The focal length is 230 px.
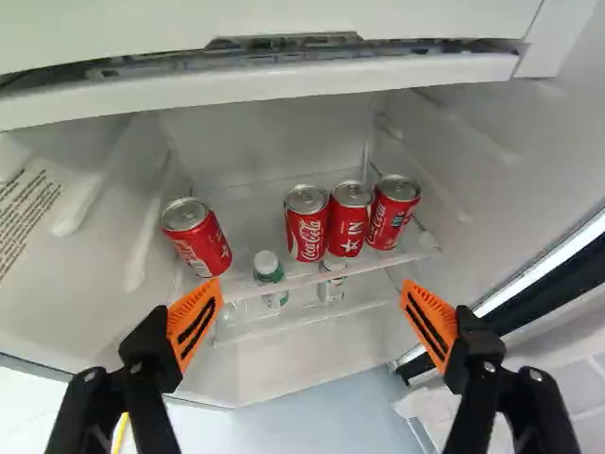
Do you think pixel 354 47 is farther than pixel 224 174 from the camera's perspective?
No

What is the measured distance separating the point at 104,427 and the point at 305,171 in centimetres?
45.9

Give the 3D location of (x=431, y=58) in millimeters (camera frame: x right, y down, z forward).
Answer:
(79, -117, 146)

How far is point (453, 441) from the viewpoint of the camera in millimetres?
77

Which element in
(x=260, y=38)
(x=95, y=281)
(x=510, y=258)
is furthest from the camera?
(x=510, y=258)

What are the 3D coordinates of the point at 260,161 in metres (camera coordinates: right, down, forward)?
(-0.101, -0.148, 0.449)

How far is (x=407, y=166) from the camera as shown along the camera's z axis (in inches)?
14.85

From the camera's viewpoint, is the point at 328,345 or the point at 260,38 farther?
the point at 328,345

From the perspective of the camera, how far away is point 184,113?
0.363 metres

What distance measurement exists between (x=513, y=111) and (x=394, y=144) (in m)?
0.205

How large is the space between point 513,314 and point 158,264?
1.406 ft

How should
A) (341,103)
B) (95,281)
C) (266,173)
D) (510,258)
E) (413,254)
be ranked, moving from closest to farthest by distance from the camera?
(95,281) → (510,258) → (413,254) → (341,103) → (266,173)

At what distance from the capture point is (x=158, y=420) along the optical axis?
0.274 ft

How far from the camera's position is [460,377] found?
11.1 cm

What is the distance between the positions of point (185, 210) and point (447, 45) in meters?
0.280

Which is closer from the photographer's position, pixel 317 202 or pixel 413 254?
pixel 317 202

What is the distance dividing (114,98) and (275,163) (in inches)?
13.72

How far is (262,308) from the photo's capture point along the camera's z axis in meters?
0.461

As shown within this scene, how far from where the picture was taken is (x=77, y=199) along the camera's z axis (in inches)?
6.87

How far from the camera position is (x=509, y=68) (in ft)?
0.528

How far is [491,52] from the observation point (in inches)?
6.07

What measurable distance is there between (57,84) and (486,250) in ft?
1.284

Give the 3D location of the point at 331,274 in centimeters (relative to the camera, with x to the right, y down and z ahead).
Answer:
(2.9, 5.6, 32.5)
